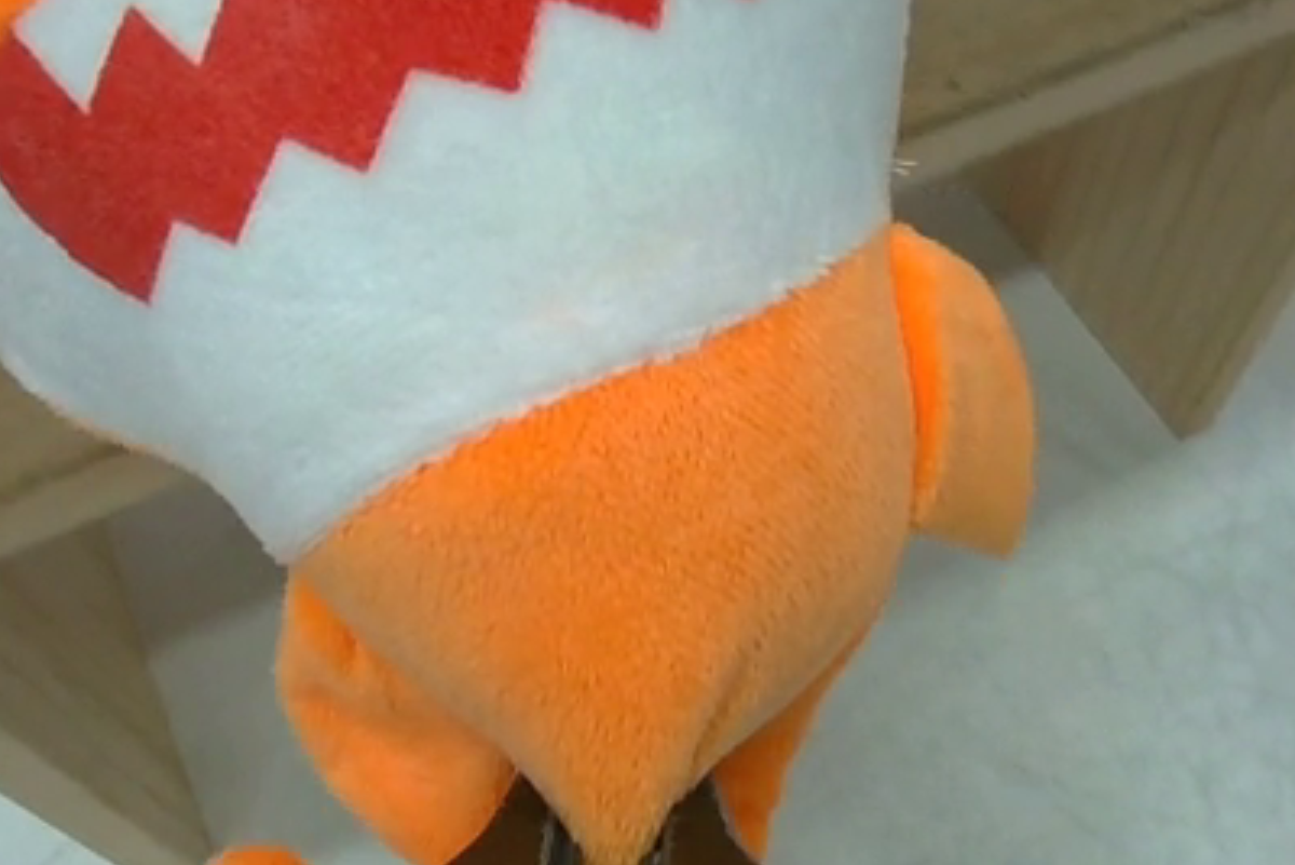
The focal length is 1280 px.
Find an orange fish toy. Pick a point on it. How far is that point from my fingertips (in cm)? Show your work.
Where the fingertips would meet: at (639, 760), depth ≈ 14.9 cm
Orange fish toy: at (412, 176), depth ≈ 10.9 cm
Forward = object depth - fingertip depth = 10.9 - 14.9 = -4.0 cm
Right of the fingertips ≈ -1.8 cm
Down from the fingertips ≈ -5.5 cm
Straight-line distance = sqrt(forward^2 + right^2 + down^2) = sqrt((-4.0)^2 + (-1.8)^2 + (-5.5)^2) = 7.0 cm
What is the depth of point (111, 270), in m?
0.118
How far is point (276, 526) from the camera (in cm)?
12.2
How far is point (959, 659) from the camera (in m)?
0.435
